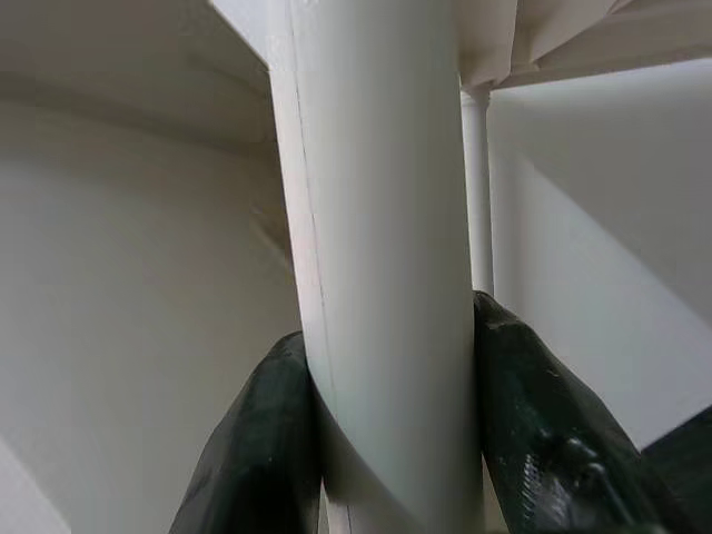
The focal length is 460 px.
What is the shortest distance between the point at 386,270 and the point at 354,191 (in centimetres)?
1.3

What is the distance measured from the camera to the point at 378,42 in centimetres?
6.4

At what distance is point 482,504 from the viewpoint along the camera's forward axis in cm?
7.9

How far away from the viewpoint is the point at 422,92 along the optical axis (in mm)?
67

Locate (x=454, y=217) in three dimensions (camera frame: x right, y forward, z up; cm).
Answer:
(1.5, 7.1, 0.7)

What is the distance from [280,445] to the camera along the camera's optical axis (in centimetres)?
6.1

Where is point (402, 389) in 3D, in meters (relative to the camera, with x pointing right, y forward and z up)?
(0.006, 0.070, -0.019)

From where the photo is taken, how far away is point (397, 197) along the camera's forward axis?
67 mm

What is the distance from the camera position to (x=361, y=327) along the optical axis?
0.07m

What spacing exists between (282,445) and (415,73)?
5.6 centimetres

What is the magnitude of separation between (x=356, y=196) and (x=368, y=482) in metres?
0.04

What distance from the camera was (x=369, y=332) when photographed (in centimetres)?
6.9

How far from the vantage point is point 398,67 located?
0.07 metres

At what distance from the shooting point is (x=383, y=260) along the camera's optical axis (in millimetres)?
68

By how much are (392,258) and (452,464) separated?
35 mm

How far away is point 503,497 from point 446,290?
0.03m

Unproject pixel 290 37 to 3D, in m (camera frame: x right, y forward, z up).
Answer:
(-0.010, 0.066, 0.033)

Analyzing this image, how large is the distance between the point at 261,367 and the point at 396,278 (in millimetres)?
26
